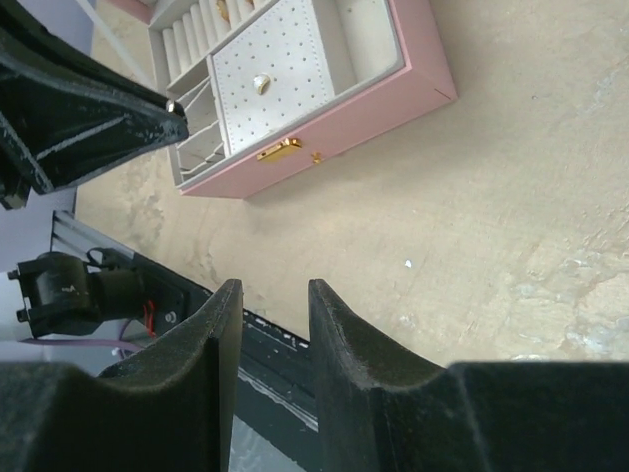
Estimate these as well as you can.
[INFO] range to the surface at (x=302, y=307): 403 mm.
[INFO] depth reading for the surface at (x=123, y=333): 585 mm.
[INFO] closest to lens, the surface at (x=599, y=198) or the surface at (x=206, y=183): The surface at (x=599, y=198).
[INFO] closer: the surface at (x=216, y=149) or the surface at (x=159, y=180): The surface at (x=216, y=149).
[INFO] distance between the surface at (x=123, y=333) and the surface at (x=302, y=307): 322 mm.
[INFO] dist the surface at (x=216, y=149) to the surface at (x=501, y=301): 260 mm.
